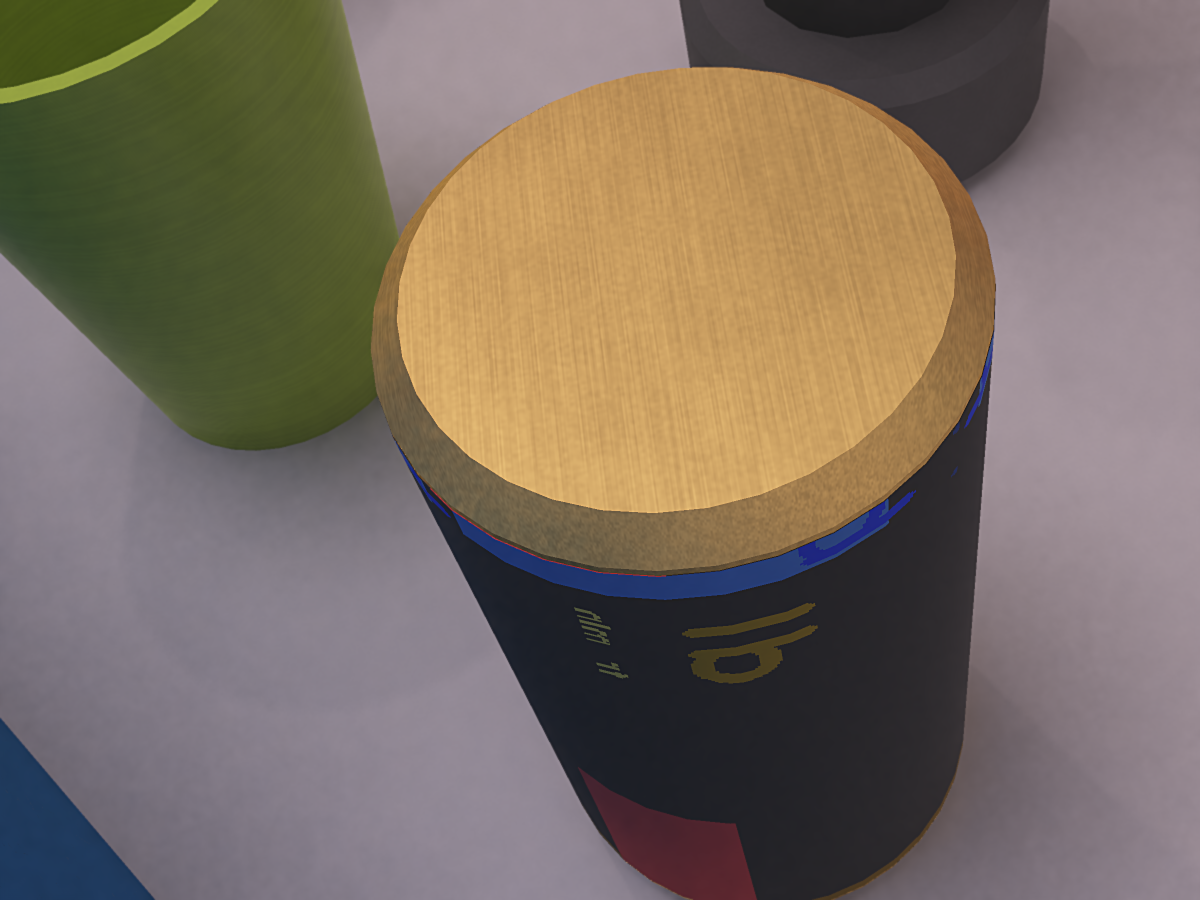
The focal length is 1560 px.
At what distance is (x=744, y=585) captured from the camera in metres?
0.151

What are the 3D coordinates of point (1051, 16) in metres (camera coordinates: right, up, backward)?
(0.098, 0.094, -0.338)

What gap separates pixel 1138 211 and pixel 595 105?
0.169m

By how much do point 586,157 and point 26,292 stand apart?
0.214 metres

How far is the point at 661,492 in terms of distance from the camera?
0.147m

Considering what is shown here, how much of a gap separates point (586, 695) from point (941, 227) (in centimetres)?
6.7

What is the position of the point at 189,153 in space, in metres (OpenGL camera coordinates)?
(-0.061, 0.044, -0.233)

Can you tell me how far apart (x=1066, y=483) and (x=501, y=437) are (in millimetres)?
155

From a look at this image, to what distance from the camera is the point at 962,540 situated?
177mm

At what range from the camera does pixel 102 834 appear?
0.893 feet

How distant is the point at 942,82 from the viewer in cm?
28.9

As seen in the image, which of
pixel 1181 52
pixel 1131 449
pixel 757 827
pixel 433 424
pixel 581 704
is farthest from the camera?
pixel 1181 52

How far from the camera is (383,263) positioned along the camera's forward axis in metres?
0.294

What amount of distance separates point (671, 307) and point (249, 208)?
113mm

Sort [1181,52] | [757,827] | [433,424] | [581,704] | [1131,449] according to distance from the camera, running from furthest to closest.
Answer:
[1181,52], [1131,449], [757,827], [581,704], [433,424]

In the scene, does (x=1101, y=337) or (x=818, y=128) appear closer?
(x=818, y=128)

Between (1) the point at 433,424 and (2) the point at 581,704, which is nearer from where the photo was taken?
(1) the point at 433,424

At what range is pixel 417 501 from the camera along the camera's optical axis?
11.74 inches

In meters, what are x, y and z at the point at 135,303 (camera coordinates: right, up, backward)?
(-0.078, 0.024, -0.261)

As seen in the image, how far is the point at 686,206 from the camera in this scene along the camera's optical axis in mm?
166

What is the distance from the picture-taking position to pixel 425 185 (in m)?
0.342

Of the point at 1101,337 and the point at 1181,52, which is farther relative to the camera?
the point at 1181,52

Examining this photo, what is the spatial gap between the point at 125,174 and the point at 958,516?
134 millimetres
